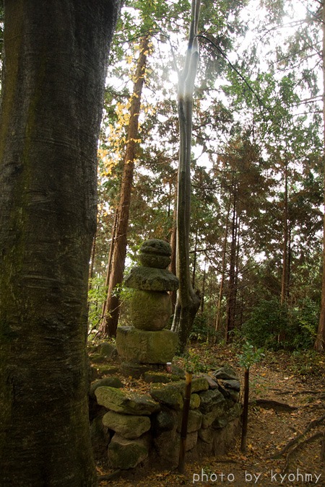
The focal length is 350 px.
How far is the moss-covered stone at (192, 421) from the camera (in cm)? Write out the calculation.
Edges: (178, 425), (201, 425)
True span ≈ 28.5 cm
Apparent span = 201 - 178 = 23 px
Depth = focal length × true span / apparent span = 350 × 28.5 / 23 = 433.7 cm
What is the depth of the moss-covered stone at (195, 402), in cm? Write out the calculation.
Edges: (196, 393), (194, 409)
True span ≈ 20.4 cm
Apparent span = √((196 - 194)² + (409 - 393)²) = 16 px
Depth = focal length × true span / apparent span = 350 × 20.4 / 16 = 446.2 cm
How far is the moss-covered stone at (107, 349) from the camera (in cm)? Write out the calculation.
Edges: (98, 350), (116, 350)
True span ≈ 31.1 cm
Apparent span = 116 - 98 = 18 px
Depth = focal length × true span / apparent span = 350 × 31.1 / 18 = 604.7 cm
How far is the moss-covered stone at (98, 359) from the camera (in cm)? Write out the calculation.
Edges: (89, 358), (105, 358)
True span ≈ 26.5 cm
Apparent span = 105 - 89 = 16 px
Depth = focal length × true span / apparent span = 350 × 26.5 / 16 = 579.7 cm
